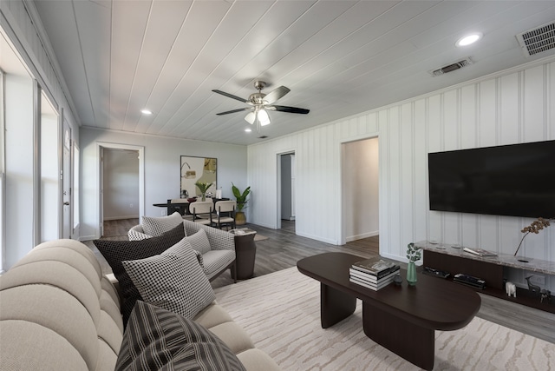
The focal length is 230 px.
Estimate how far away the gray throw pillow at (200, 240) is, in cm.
239.5
